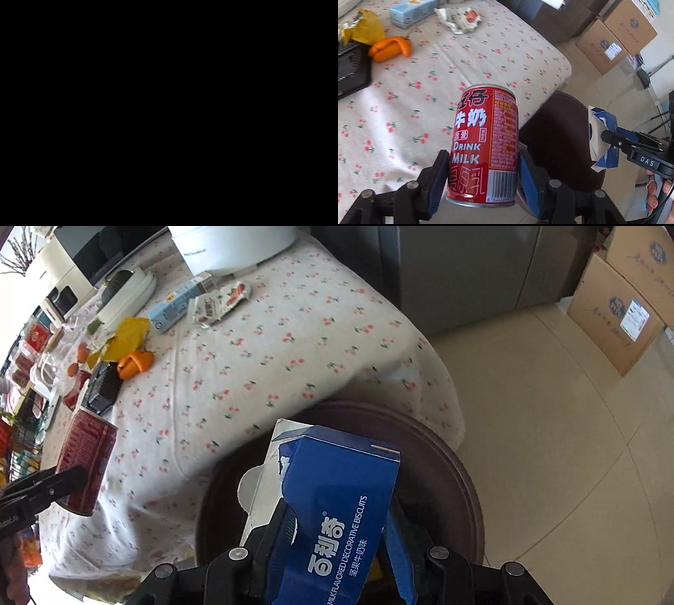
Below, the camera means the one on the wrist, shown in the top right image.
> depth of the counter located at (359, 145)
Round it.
About 16 centimetres
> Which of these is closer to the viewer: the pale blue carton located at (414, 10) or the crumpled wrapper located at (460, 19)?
The pale blue carton
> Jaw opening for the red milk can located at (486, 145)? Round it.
About 4 centimetres
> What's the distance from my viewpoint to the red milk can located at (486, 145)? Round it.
About 10 centimetres
